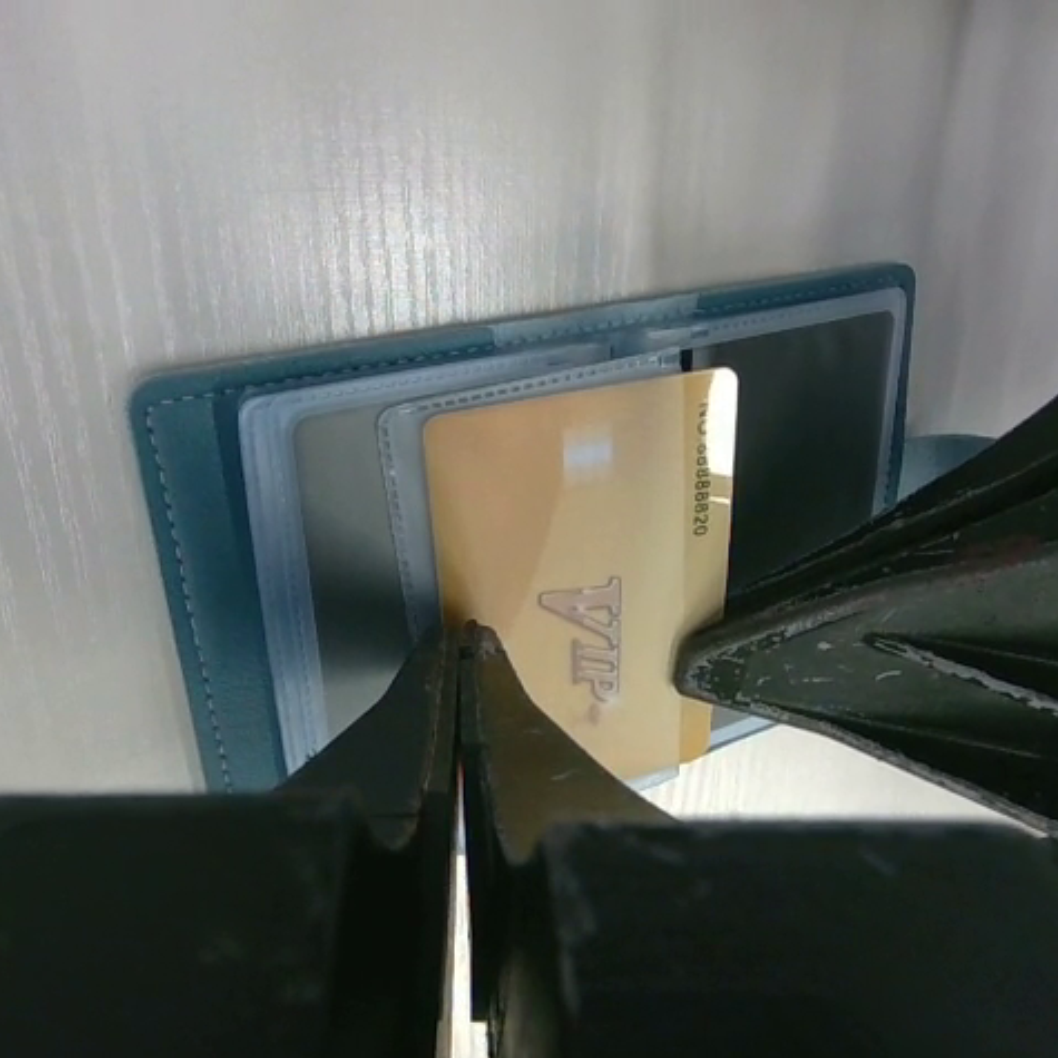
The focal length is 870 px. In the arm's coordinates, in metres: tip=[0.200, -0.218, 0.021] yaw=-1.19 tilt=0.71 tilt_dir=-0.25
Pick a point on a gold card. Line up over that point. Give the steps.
Gold card: pixel (580, 506)
Spot straight below the gripper: (433, 625)
Error right in the picture ≈ 0.025 m
Error up in the picture ≈ 0.021 m
Picture right, in the arm's axes = (cos(yaw), sin(yaw)) = (cos(-1.19), sin(-1.19)) = (0.372, -0.928)
Picture up, in the arm's axes = (-sin(yaw), cos(yaw)) = (0.928, 0.372)
Move = error right × picture right + error up × picture up = 0.025 × (0.372, -0.928) + 0.021 × (0.928, 0.372) = (0.029, -0.015) m
Target = tip + move = (0.200, -0.218) + (0.029, -0.015) = (0.229, -0.233) m
Distance to move = √(0.029² + (-0.015)²) = 0.033 m
Lined up before moving (within 0.02 m)? 0.033 ≥ 0.02, so no
